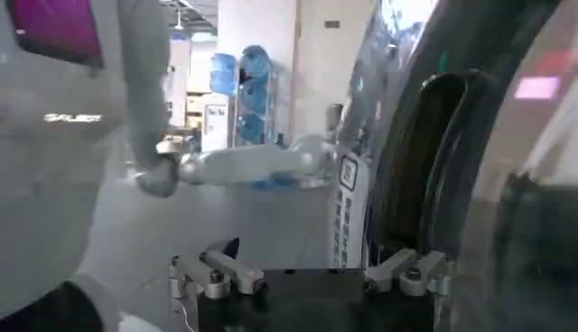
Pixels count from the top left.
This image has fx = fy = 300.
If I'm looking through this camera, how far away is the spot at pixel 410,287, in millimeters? 128
